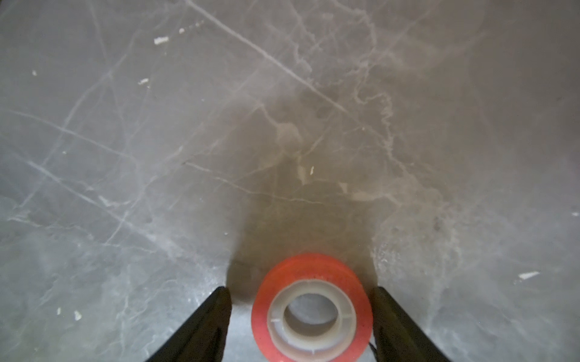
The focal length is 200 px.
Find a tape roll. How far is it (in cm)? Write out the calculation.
Location: (309, 273)
Edge pixels: (252, 307), (370, 307)
Apparent span = 370 - 252 = 118 px
Physical span ≈ 4.9 cm
Depth = focal length · physical span / apparent span = 200 · 4.9 / 118 = 8.3 cm
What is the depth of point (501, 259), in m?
0.091
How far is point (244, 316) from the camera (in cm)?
9.9
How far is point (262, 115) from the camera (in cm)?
8.5
